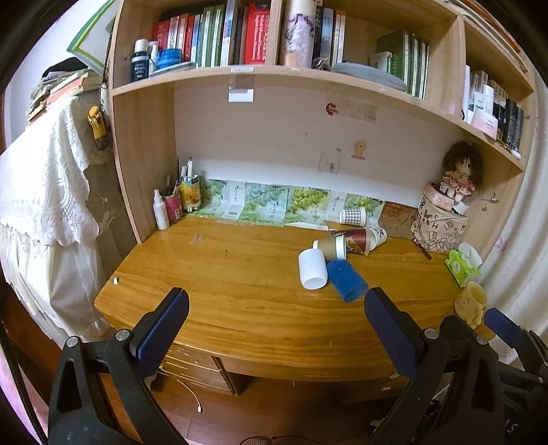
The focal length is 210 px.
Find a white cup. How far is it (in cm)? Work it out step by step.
Pixel: (312, 271)
Edges: (299, 270), (326, 267)
Apparent size = √((326 - 299)² + (270 - 267)²) = 27 px
Real size ≈ 6.3 cm
Distance from the camera = focal length × real size / apparent size = 210 × 6.3 / 27 = 49.0 cm
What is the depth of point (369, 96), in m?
0.52
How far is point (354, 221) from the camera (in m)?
0.70
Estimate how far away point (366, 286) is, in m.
0.45
